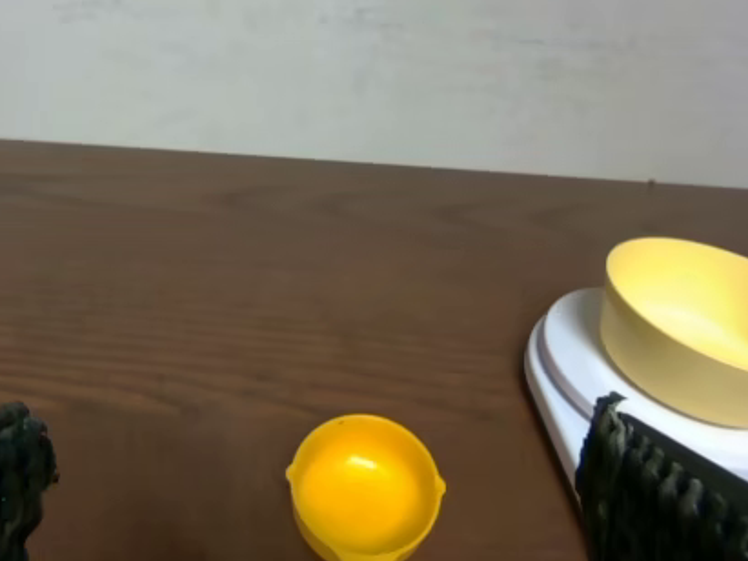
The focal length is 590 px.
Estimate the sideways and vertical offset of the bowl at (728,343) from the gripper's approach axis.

right by 9.4 in; down by 5.3 in

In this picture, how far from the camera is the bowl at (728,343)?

13.5 in

